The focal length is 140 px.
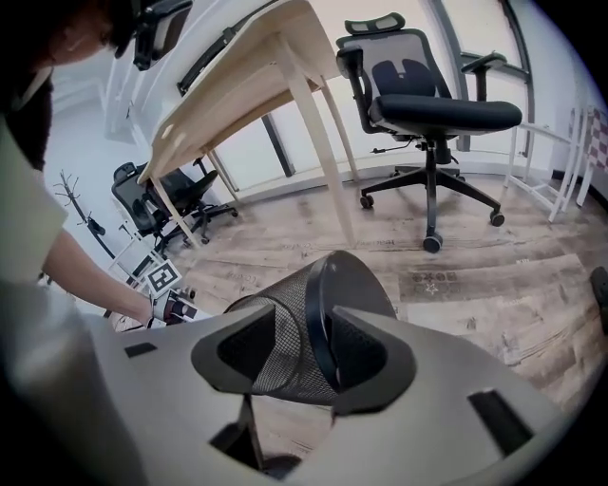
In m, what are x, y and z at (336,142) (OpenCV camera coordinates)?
(0.288, -0.867, 1.128)

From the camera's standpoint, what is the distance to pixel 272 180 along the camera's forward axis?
5.021 ft

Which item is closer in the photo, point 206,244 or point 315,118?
point 315,118

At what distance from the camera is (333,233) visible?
25.31 inches

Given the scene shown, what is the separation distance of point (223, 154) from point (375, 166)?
170.6 cm

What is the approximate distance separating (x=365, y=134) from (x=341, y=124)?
0.44m

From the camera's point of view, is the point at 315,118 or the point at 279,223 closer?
the point at 315,118

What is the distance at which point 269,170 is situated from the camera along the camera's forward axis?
1500mm

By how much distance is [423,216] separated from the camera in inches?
20.29

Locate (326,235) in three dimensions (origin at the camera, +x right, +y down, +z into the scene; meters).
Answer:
(0.099, -0.017, 0.648)

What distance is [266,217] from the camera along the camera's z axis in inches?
40.14

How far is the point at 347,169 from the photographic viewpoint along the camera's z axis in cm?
100.3

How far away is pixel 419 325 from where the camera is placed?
0.27m

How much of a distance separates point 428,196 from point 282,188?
3.617ft

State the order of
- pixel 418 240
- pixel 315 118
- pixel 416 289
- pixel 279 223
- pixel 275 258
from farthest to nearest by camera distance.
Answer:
pixel 279 223, pixel 275 258, pixel 418 240, pixel 416 289, pixel 315 118

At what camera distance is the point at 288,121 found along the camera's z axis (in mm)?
1103

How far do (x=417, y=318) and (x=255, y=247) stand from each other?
0.77 metres

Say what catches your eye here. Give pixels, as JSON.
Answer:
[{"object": "wastebasket", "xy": [285, 351]}]
